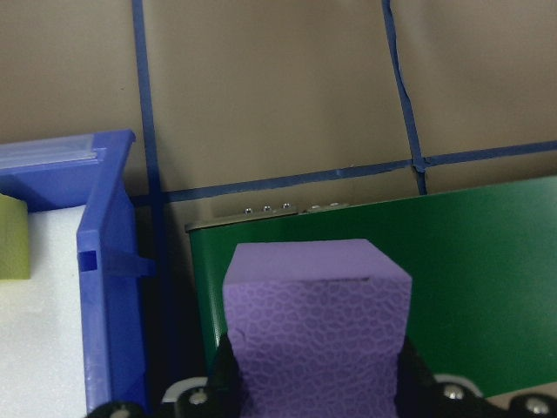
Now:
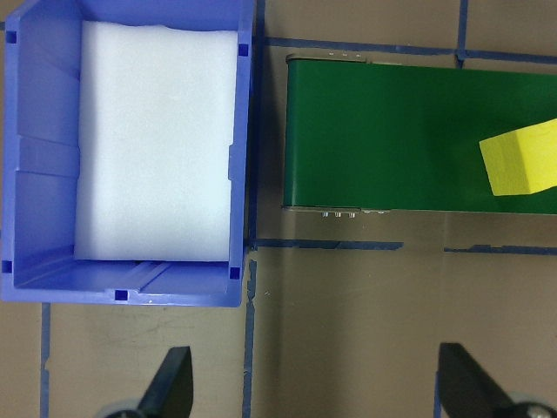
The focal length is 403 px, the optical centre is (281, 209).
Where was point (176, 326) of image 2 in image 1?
out of view
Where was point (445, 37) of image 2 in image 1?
[396, 146]
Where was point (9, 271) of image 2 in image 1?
out of view
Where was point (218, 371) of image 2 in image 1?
out of view
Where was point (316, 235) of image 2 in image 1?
out of view
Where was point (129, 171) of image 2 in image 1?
out of view
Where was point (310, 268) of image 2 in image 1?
out of view
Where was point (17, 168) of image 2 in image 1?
out of view
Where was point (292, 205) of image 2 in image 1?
out of view
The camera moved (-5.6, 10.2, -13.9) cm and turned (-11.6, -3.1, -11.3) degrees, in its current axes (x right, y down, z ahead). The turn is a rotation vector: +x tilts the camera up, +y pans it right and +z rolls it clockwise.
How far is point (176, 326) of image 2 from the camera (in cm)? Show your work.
Match in image 1: out of view, so can't triangulate
Estimated depth ≈ 48.6 cm
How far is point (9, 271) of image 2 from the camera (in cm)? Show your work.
Match in image 1: out of view, so can't triangulate
Estimated depth ≈ 33.9 cm
